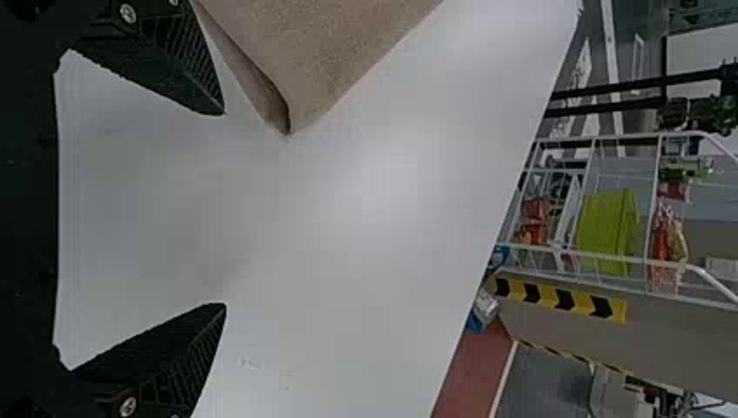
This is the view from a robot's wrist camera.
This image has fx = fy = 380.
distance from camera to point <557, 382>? That's 402.9 cm.
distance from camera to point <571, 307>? That's 220.6 cm.
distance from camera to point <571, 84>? That's 389.8 cm.
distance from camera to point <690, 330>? That's 185.3 cm.
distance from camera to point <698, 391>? That's 221.5 cm.
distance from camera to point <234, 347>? That's 29.2 cm.
